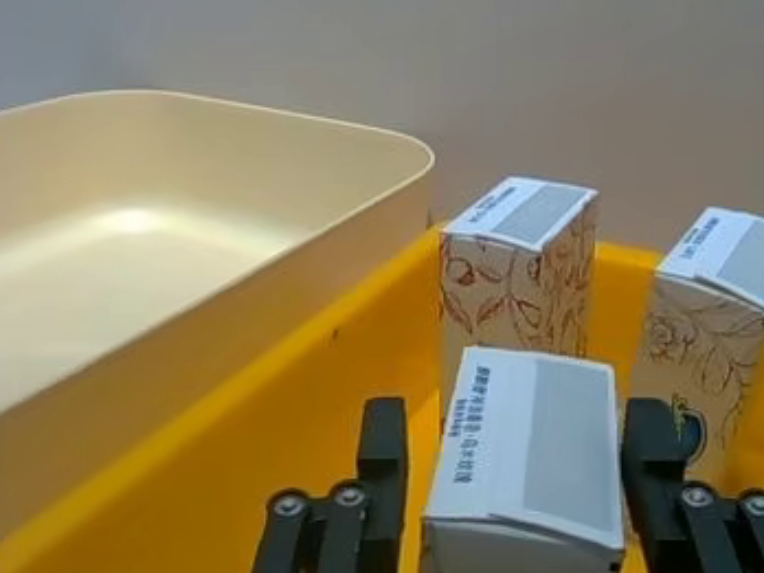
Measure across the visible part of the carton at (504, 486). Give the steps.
Real size: about 3.4 cm
Edges: (434, 481), (619, 496)
Size in pixels = sqrt((619 - 434)^2 + (496 - 481)^2) = 186 px
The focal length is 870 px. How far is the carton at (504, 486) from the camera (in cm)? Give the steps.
Distance from the camera = focal length * real size / size in pixels = 870 * 3.4 / 186 = 15.9 cm
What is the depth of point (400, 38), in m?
0.436
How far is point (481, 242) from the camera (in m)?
0.268
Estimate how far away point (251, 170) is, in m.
0.498
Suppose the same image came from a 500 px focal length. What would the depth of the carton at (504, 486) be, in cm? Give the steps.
Distance from the camera = focal length * real size / size in pixels = 500 * 3.4 / 186 = 9.1 cm
